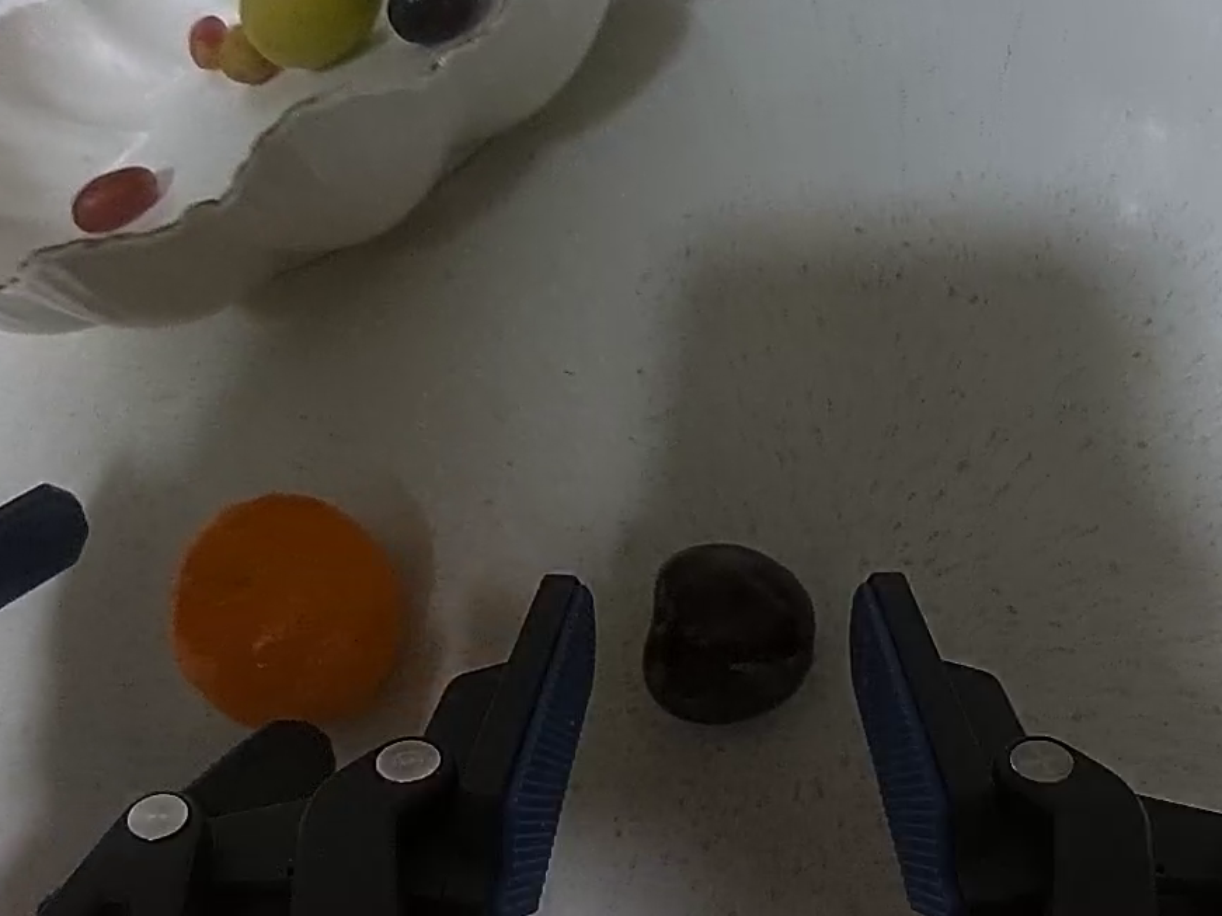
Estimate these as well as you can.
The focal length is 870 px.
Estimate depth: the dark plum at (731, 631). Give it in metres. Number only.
0.124
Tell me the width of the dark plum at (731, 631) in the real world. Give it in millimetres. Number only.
25
